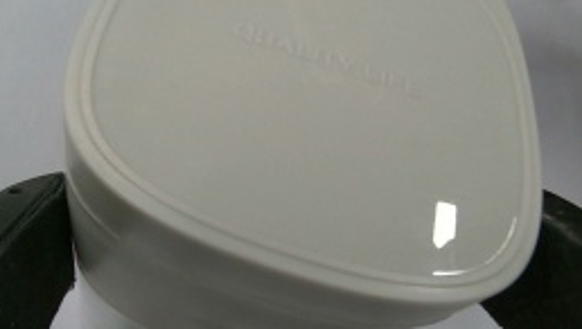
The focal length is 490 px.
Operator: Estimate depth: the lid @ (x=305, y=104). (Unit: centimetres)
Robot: I'd say 7.6 cm.
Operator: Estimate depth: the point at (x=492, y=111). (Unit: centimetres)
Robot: I'd say 8.4 cm.
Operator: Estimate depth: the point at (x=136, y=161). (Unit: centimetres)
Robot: I'd say 6.3 cm.
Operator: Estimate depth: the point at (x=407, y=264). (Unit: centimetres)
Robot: I'd say 6.8 cm.
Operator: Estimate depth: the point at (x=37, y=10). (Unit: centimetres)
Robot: I'd say 21.0 cm.
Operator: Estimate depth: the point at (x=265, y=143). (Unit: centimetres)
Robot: I'd say 7.1 cm.
